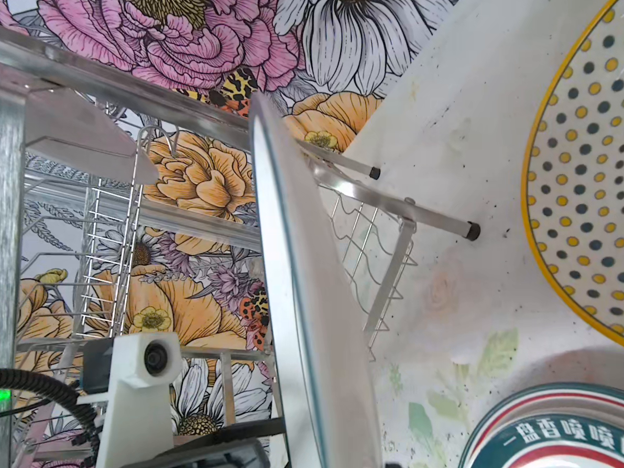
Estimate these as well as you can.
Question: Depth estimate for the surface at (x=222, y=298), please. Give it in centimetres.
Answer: The camera is 83.7 centimetres from the surface at (x=222, y=298).

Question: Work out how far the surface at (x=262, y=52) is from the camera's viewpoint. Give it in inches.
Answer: About 21.3 inches.

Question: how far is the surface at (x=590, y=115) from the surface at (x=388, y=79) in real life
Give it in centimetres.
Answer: That's roughly 37.7 centimetres.

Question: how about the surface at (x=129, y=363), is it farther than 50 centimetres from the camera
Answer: No

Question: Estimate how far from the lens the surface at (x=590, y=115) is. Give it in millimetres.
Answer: It's about 205 millimetres away.

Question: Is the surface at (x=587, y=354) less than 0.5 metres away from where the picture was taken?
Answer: Yes

